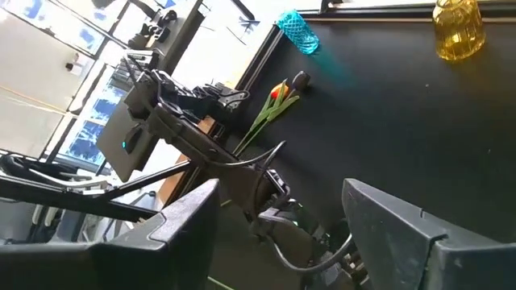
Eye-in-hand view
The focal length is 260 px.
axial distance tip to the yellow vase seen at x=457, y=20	12.9 inches
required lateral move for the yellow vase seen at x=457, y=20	right
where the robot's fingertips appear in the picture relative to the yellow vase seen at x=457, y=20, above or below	below
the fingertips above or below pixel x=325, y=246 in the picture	above
